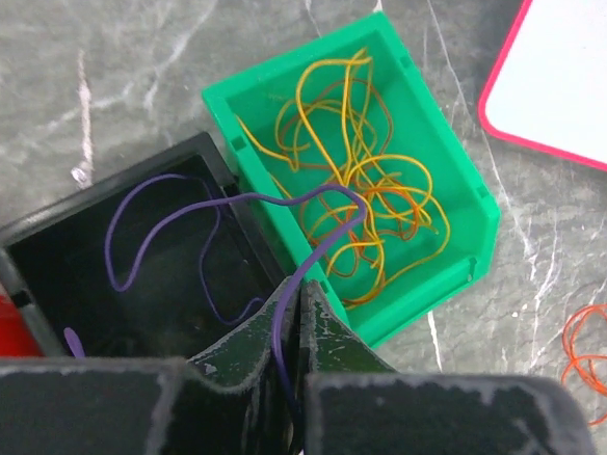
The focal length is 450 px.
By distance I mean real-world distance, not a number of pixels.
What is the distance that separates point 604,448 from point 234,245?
0.328 meters

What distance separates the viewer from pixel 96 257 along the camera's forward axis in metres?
0.291

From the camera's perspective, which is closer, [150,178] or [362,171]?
[150,178]

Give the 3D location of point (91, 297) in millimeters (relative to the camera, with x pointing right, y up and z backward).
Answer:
(-133, -44, -286)

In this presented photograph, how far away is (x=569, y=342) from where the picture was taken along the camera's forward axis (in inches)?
13.51

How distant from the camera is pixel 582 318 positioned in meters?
0.342

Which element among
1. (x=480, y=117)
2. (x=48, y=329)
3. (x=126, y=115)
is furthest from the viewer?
(x=480, y=117)

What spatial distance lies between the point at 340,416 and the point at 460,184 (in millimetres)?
255

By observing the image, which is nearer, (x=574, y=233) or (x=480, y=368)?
(x=480, y=368)

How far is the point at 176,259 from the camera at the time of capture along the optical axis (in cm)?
30.0

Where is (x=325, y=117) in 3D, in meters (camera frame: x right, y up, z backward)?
(0.017, 0.080, -0.328)

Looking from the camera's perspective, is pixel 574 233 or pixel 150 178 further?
pixel 574 233

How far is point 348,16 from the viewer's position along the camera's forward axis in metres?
0.350

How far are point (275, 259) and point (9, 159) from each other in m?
0.194

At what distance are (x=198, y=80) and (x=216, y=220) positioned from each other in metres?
0.103

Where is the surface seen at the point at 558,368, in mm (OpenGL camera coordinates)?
(199, -110, -339)

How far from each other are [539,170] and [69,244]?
0.348m

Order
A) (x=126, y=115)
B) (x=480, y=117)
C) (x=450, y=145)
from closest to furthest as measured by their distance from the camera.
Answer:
(x=450, y=145), (x=126, y=115), (x=480, y=117)

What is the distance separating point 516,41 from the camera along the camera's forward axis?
309 millimetres

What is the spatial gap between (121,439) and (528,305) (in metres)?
0.366

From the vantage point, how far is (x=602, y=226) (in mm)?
363

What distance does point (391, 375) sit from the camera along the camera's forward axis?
0.034m

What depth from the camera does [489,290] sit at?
1.108 ft
